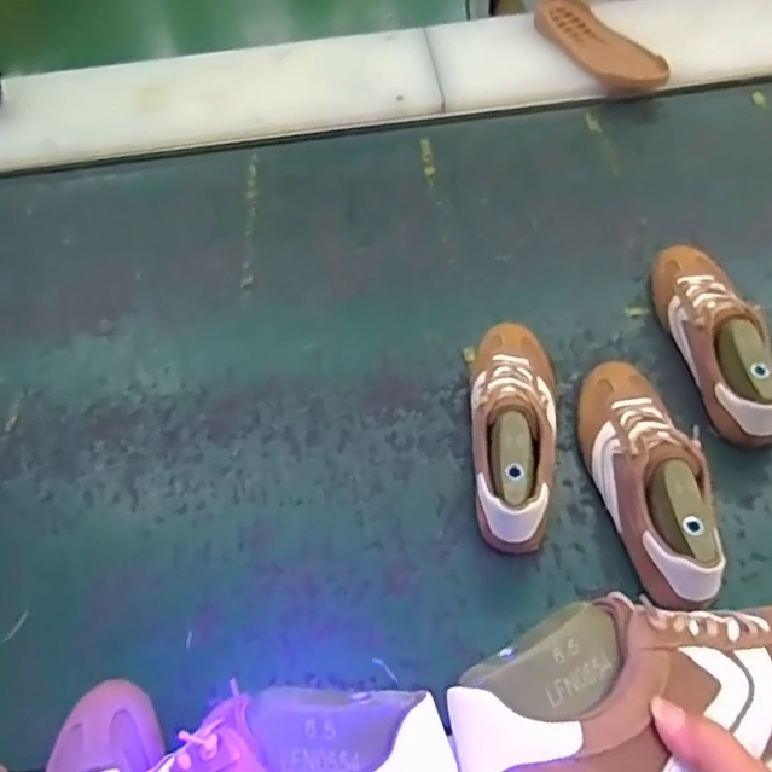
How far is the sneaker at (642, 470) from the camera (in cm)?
67.4
